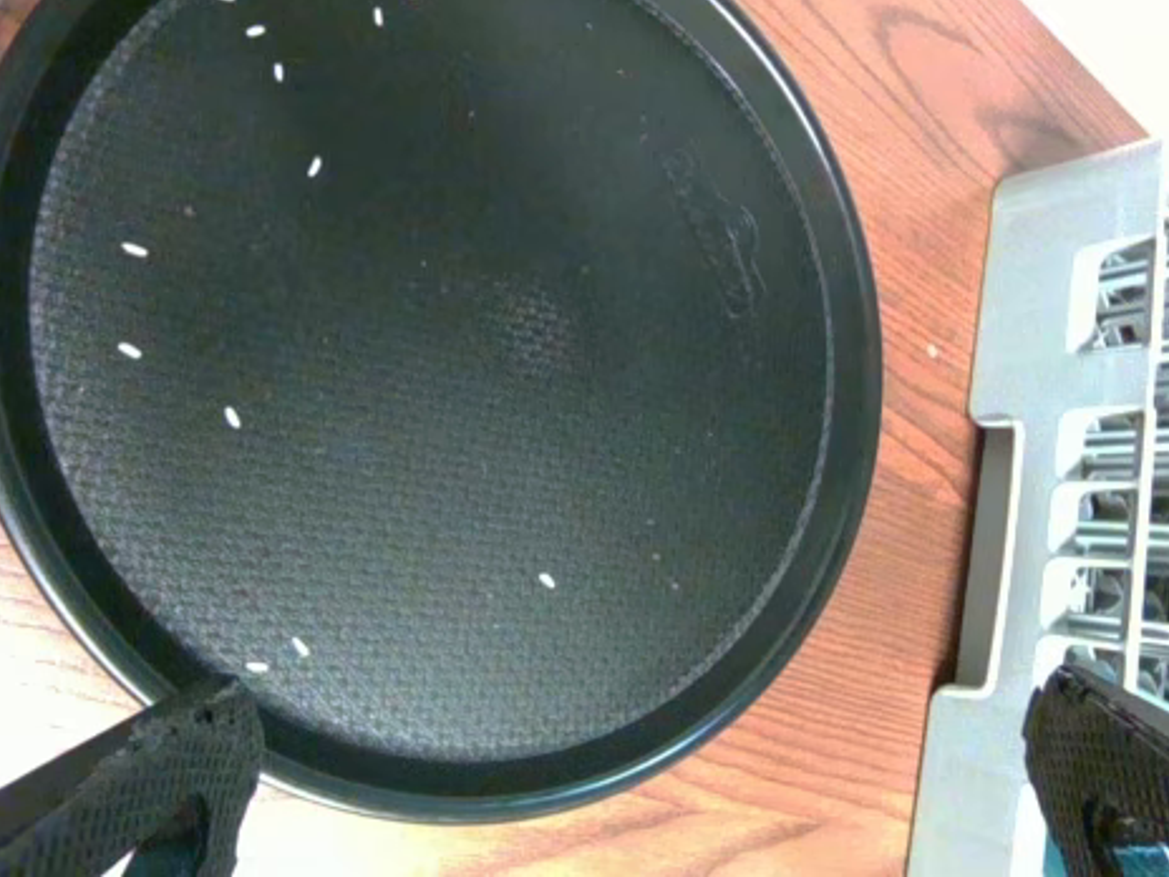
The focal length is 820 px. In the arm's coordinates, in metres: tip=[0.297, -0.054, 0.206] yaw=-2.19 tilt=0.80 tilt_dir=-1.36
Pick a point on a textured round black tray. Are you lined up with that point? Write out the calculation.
Textured round black tray: pixel (419, 338)
Where the gripper would land if lowered straight down: (277, 579)
Error right in the picture: about 0.043 m
Error up in the picture: about 0.086 m
Picture right, in the arm's axes = (cos(yaw), sin(yaw)) = (cos(-2.19), sin(-2.19)) = (-0.580, -0.814)
Picture up, in the arm's axes = (-sin(yaw), cos(yaw)) = (0.814, -0.580)
Move = error right * picture right + error up * picture up = 0.043 * (-0.580, -0.814) + 0.086 * (0.814, -0.580) = (0.045, -0.085) m
Goal = tip + move = (0.297, -0.054) + (0.045, -0.085) = (0.342, -0.139) m
Distance to move = sqrt(0.045^2 + (-0.085)^2) = 0.096 m
Lined up (within 0.02 m)? 0.096 >= 0.02, so no
